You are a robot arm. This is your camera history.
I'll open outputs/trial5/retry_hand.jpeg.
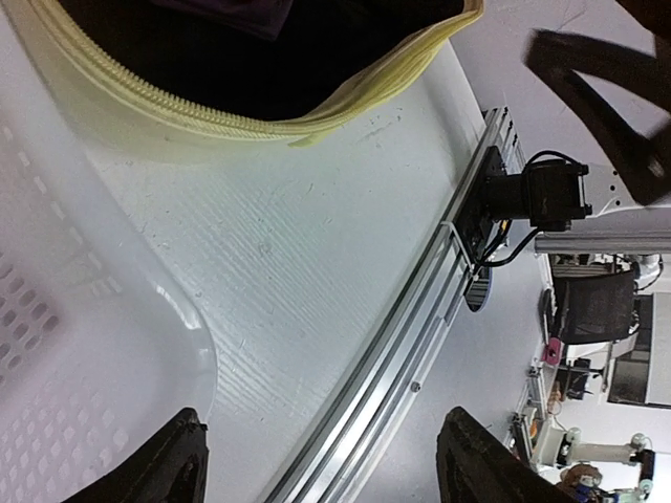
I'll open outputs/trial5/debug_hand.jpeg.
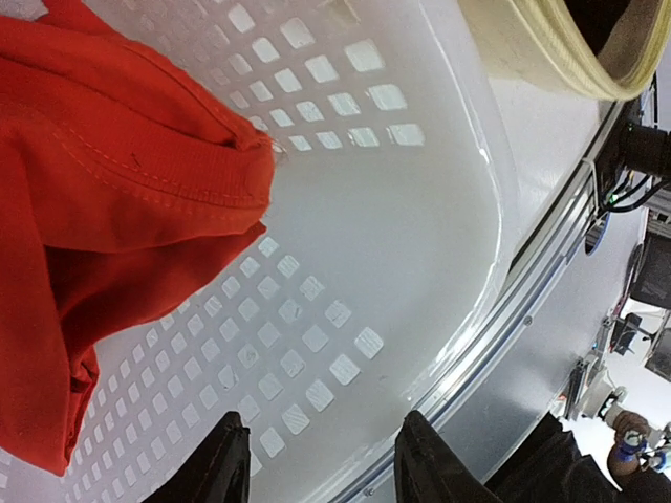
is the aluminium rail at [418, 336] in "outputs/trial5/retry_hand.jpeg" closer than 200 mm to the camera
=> No.
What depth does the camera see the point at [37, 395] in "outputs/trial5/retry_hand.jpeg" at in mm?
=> 142 mm.
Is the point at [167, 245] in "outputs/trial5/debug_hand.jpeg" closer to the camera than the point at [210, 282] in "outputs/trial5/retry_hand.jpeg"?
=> Yes.
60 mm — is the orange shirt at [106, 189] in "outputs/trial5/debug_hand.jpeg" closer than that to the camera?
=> No.
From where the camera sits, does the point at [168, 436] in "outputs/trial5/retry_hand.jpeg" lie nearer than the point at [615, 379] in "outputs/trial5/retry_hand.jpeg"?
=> Yes.
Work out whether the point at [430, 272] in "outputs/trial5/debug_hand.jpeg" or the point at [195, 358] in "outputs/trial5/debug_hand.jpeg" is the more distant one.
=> The point at [195, 358] in "outputs/trial5/debug_hand.jpeg".
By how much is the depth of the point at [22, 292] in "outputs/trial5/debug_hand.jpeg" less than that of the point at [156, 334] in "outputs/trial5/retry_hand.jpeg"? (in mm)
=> 130 mm.
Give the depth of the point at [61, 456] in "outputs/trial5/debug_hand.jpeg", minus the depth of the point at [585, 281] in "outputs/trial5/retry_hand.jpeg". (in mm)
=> -1532 mm.
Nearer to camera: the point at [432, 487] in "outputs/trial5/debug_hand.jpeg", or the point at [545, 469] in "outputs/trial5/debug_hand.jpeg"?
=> The point at [432, 487] in "outputs/trial5/debug_hand.jpeg".
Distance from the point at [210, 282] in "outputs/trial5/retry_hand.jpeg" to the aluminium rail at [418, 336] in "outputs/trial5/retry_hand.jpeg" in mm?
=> 232 mm.
